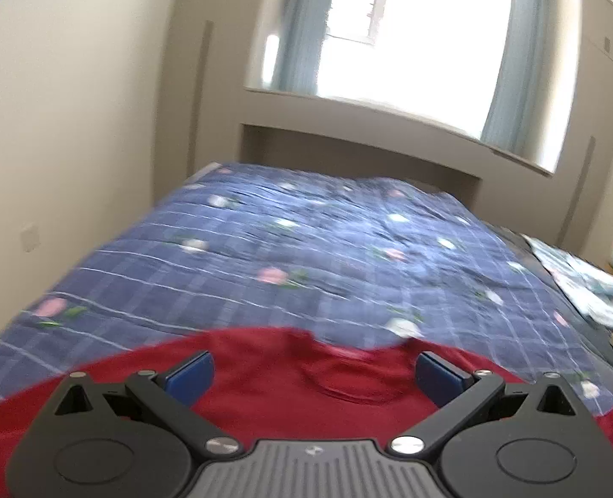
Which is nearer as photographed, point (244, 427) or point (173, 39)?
point (244, 427)

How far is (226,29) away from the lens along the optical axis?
1.37m

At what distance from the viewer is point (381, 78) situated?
1.90m

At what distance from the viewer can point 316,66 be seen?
1.80m

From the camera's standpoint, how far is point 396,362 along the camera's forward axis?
0.38 metres

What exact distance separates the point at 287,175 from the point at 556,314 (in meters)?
0.96

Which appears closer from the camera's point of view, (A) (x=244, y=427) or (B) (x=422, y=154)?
(A) (x=244, y=427)

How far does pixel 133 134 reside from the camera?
1.45 m

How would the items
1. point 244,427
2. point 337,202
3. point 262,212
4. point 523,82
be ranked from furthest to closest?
point 523,82 → point 337,202 → point 262,212 → point 244,427

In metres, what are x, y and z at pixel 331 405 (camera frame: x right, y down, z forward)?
(0.026, 0.161, 0.296)

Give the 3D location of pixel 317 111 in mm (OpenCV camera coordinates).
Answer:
(55, -725, 1548)

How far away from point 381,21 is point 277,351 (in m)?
2.31

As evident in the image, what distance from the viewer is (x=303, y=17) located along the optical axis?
5.432 feet

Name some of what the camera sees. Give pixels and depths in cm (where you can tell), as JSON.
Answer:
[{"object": "blue checked quilt", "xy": [312, 255], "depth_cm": 61.3}, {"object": "bright window", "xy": [401, 42]}]

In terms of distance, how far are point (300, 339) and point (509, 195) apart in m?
1.76

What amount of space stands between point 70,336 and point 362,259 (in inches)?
21.19

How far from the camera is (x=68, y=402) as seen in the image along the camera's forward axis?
0.07 metres

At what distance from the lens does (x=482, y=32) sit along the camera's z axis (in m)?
1.63
